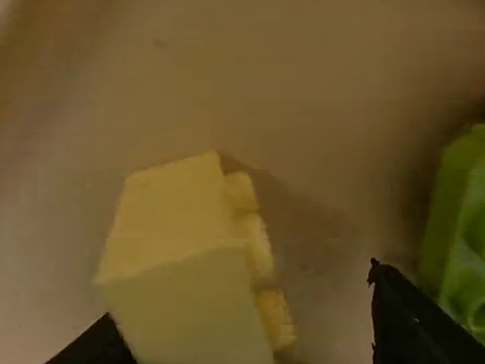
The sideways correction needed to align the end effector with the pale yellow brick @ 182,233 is 1.3 cm left.
